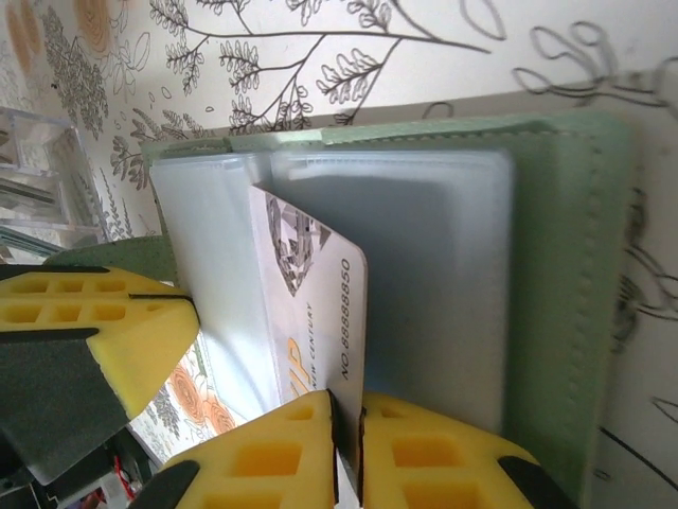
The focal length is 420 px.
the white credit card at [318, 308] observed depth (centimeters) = 8.9
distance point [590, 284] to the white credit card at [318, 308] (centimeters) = 5.1
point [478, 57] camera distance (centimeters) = 6.8
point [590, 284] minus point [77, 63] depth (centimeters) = -13.6
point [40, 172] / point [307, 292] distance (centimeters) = 21.7
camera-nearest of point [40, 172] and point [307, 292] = point [307, 292]
